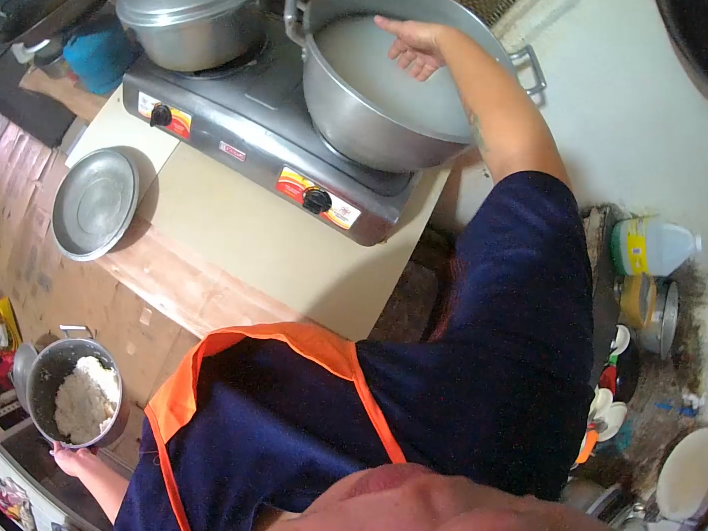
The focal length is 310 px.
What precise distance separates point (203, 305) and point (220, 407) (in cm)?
40.2

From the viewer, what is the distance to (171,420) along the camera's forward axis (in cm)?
22.6

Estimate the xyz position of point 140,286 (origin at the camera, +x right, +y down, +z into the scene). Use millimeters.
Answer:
(-459, 45, 549)

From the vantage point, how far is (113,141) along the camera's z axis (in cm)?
52.7

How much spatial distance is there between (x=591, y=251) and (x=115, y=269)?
1138mm

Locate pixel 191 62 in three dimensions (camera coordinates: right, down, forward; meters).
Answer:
(-0.289, -0.381, 0.421)

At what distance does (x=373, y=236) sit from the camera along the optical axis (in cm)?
61.0

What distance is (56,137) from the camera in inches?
34.52

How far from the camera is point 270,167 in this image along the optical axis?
0.557 meters

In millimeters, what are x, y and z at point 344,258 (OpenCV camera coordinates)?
(-19, -15, 637)

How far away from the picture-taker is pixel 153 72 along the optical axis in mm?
466

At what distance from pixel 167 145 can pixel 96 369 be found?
1.905ft

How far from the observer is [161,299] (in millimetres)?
556

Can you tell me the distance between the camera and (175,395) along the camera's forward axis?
0.247 m

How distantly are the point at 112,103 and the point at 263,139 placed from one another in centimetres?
45.6

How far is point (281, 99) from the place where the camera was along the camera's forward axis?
516 mm
